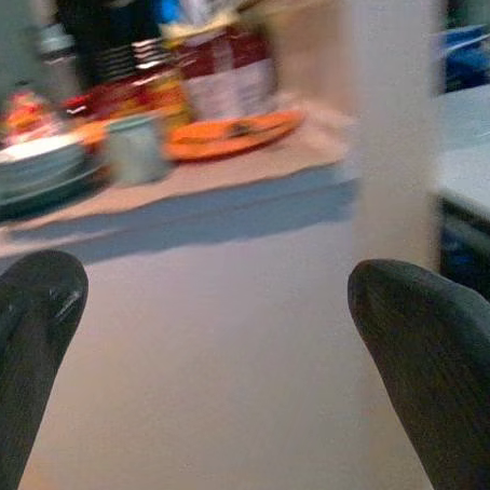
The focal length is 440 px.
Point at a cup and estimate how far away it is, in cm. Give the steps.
Position in the image: (134, 144)
Opposite edges: (106, 155), (162, 145)
Apparent span = √((162 - 106)² + (155 - 145)²) = 57 px
Physical span ≈ 7.5 cm
Depth = focal length · physical span / apparent span = 440 · 7.5 / 57 = 57.9 cm
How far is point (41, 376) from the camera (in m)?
0.079
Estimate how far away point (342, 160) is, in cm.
50.4
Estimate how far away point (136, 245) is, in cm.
56.2
